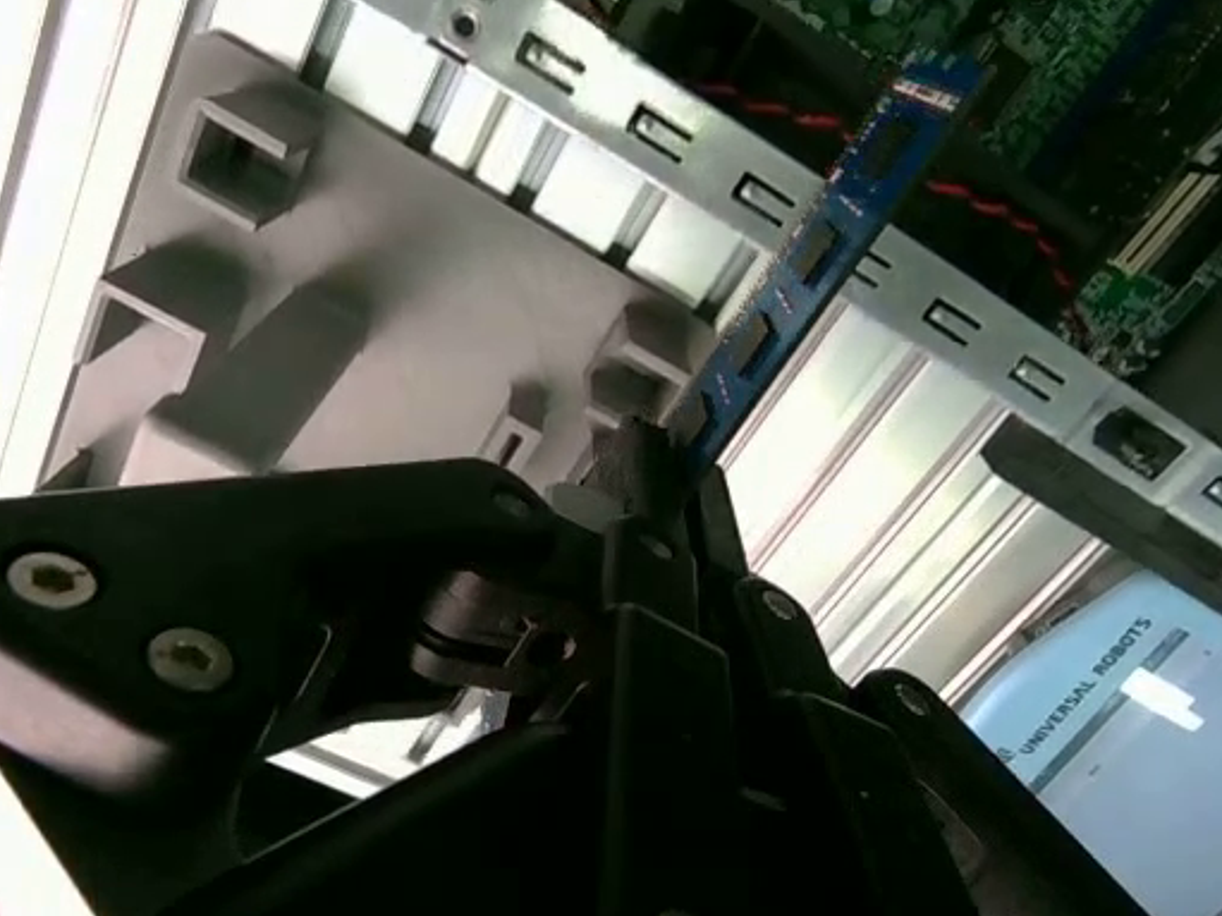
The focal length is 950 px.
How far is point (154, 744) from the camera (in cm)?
6.7
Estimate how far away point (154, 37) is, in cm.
30.7
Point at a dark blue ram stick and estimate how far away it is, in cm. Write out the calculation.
Pixel: (921, 106)
Endpoints: (685, 461), (953, 59)
Apparent size = sqrt((953 - 685)**2 + (461 - 59)**2) = 483 px
True size ~ 6.7 cm
Depth = focal length * true size / apparent size = 950 * 6.7 / 483 = 13.2 cm
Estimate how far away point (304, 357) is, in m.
0.304
